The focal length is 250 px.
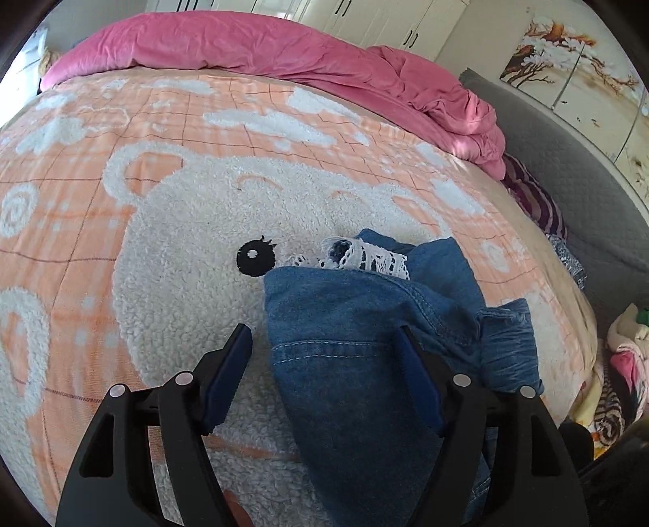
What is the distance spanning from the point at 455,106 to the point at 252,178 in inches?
33.00

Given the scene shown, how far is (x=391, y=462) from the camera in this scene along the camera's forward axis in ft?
0.244

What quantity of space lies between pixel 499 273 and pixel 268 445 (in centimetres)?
34.0

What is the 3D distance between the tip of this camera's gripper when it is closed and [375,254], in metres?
0.050

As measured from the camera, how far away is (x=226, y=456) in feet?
0.259

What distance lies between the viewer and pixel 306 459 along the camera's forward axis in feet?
0.254

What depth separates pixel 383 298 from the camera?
11.3cm

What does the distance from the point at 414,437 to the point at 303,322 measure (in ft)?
0.227

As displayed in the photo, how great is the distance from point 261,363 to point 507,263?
1.260ft

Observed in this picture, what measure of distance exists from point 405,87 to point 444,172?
40.5 cm

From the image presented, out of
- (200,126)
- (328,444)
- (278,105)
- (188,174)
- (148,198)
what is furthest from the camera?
(278,105)

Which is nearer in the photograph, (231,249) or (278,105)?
(231,249)

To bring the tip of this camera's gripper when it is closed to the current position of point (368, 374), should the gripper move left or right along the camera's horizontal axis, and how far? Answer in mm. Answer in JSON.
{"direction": "right", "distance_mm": 19}

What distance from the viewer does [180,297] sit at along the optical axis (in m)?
0.118

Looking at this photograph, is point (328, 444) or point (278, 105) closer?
point (328, 444)

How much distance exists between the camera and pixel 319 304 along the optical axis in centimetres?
10.5

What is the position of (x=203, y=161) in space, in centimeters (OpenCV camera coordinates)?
(-10.8, -9.5, 19.4)

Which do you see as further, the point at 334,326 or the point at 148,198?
the point at 148,198

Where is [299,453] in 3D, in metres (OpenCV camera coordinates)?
(-0.011, 0.086, 0.091)

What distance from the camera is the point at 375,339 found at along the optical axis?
0.329 feet

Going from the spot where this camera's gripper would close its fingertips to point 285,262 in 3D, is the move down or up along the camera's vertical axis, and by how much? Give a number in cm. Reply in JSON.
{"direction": "up", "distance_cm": 3.7}

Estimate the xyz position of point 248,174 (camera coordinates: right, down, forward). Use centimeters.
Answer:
(-6.6, -8.2, 20.5)

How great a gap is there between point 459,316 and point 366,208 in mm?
153

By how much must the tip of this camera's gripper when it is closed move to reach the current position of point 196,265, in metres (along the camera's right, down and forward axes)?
(-0.074, -0.036, 0.004)

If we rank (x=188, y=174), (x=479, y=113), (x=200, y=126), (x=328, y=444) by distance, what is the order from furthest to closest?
1. (x=479, y=113)
2. (x=200, y=126)
3. (x=188, y=174)
4. (x=328, y=444)

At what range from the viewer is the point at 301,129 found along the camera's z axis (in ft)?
1.012

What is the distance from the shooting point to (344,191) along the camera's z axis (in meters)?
0.247
